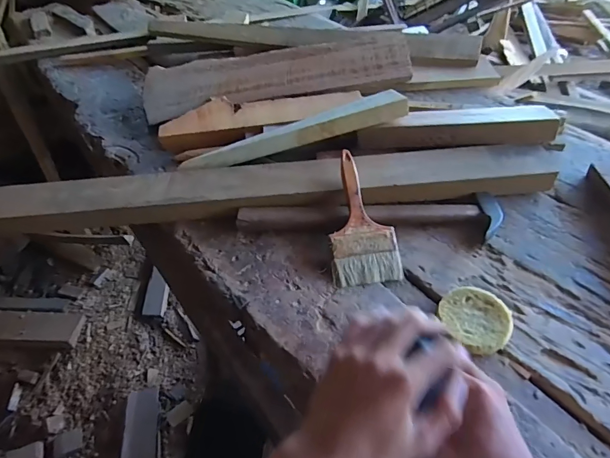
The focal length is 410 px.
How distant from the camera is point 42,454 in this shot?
1.035 meters

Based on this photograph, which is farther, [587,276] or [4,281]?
[4,281]

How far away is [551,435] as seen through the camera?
15.74 inches

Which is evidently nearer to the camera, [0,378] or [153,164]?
[153,164]

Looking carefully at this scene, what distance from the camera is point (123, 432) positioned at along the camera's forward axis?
107.4cm

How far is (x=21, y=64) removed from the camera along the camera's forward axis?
1.060 metres

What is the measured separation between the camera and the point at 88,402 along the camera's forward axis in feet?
3.716

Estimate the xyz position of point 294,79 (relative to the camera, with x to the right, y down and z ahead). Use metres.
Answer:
(-0.023, -0.290, 0.780)

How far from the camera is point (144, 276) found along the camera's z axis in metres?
1.359

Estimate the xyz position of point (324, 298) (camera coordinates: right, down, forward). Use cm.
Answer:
(2.3, 8.6, 50.9)

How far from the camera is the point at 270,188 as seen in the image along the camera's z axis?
0.583 meters

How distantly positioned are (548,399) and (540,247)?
0.204 meters

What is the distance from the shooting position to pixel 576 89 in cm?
146.7

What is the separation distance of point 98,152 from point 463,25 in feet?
4.626

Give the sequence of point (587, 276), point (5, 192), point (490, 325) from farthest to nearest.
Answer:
point (5, 192), point (587, 276), point (490, 325)

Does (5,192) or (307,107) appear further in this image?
(307,107)

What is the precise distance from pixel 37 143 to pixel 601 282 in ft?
4.728

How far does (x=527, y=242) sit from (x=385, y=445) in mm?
370

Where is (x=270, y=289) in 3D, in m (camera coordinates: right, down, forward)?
(-0.045, 0.076, 0.519)

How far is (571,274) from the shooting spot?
517mm

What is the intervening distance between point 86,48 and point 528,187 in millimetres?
1064

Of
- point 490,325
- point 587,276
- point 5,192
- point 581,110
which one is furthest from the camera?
point 581,110

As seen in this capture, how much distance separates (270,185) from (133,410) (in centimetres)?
85.6
